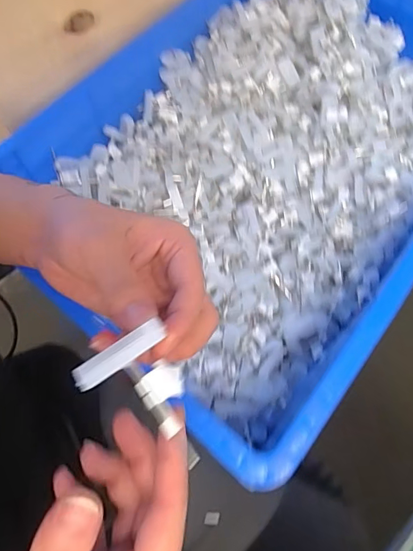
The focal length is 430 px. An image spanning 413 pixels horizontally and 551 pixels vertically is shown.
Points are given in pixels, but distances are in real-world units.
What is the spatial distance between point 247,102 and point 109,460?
46.1 cm

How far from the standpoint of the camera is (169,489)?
8.75 inches

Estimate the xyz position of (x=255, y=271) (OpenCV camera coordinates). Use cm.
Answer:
(6.6, -0.9, 55.6)

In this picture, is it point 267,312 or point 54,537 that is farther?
point 267,312

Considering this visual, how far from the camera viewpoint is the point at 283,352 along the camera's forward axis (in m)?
0.547

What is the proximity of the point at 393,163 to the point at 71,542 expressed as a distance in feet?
1.600

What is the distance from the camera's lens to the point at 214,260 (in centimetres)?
56.2

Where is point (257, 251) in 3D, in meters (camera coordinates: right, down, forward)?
(0.069, -0.034, 0.556)

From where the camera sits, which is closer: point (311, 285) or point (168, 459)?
point (168, 459)

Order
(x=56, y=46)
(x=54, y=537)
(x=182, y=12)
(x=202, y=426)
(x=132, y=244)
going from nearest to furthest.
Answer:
1. (x=54, y=537)
2. (x=132, y=244)
3. (x=202, y=426)
4. (x=56, y=46)
5. (x=182, y=12)

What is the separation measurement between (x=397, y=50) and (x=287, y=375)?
1.450ft

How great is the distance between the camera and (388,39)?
499 mm

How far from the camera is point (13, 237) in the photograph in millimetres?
293

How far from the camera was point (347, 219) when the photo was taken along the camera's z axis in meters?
0.559

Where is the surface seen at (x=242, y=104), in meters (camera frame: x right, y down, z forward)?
(0.051, -0.235, 0.552)

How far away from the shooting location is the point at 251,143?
56.6cm

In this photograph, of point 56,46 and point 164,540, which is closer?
point 164,540

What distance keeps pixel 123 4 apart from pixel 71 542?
548mm

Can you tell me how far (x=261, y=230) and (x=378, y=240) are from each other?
149 mm

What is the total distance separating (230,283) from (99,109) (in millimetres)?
280

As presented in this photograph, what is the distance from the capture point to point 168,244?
24.8cm

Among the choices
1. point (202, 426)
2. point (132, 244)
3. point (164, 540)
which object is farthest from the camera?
point (202, 426)

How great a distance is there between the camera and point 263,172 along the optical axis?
56.2 cm
